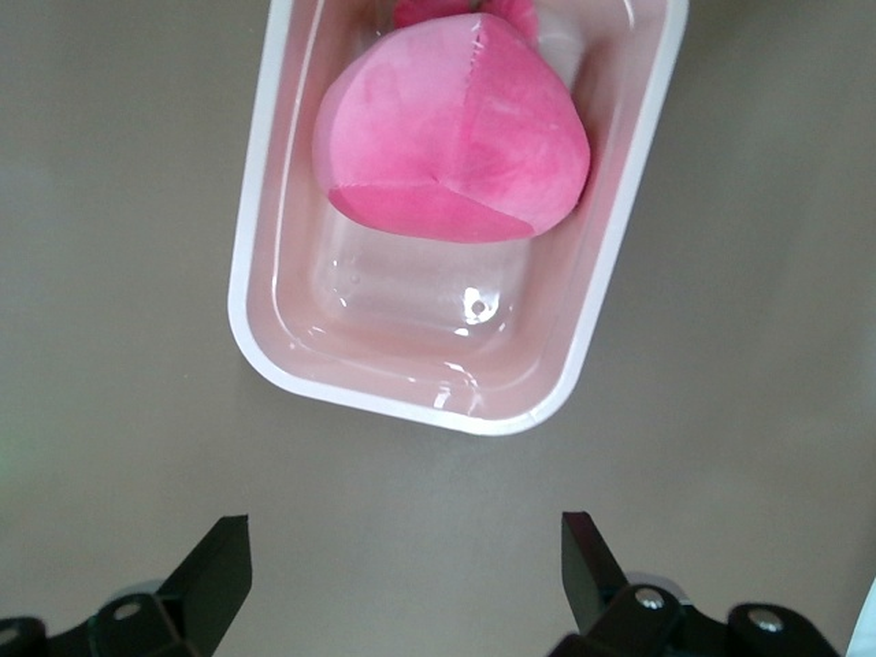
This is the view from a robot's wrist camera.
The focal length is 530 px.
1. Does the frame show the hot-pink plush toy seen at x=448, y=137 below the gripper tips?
No.
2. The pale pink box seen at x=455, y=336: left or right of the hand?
Right.
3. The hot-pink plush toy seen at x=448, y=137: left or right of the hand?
Right.
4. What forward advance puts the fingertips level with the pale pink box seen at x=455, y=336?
Approx. 31.1 cm.
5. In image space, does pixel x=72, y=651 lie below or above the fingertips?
Below.
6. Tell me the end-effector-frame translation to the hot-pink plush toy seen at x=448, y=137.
1.7 cm right, 15.8 cm up, 17.6 cm forward.
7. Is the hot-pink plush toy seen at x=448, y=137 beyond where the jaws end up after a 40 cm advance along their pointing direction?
No.
